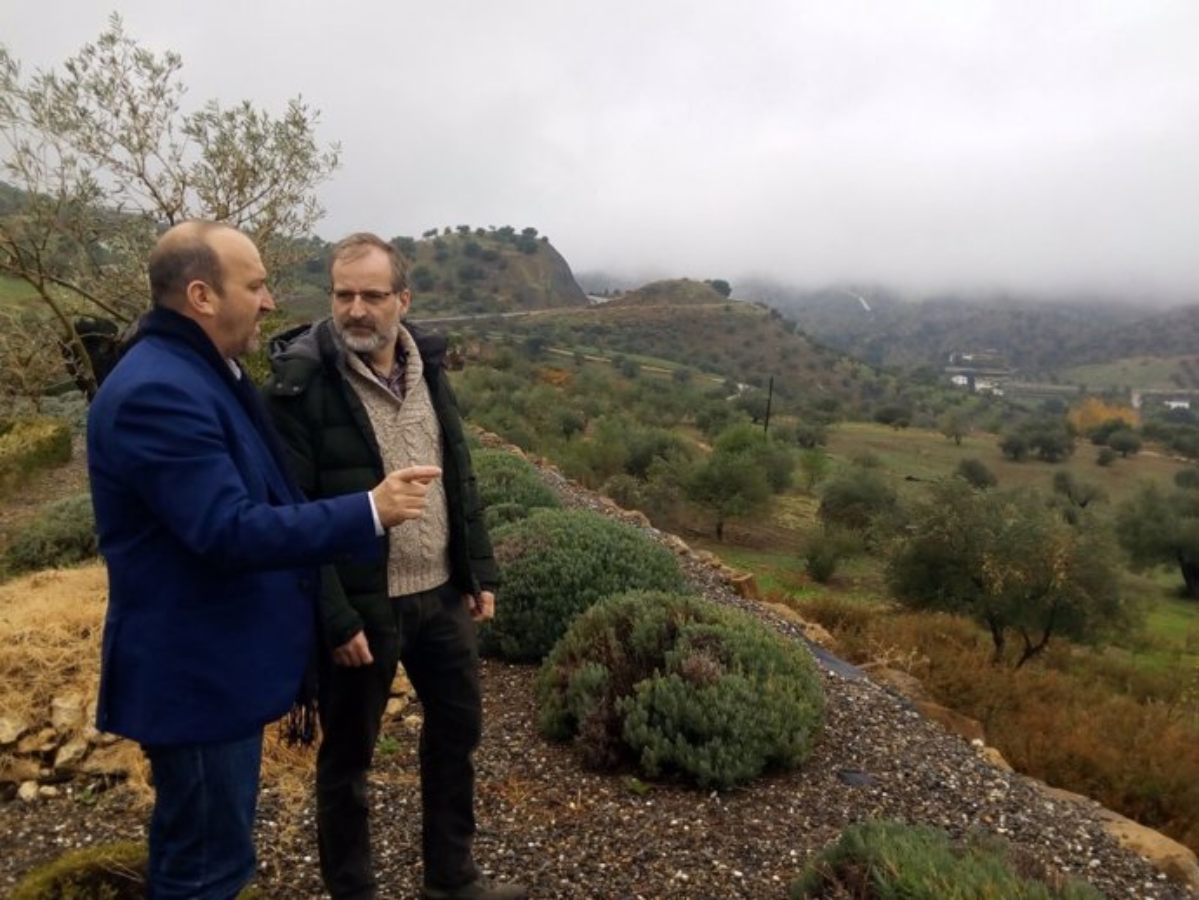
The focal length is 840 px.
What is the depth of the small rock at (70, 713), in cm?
425.8
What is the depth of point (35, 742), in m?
4.129
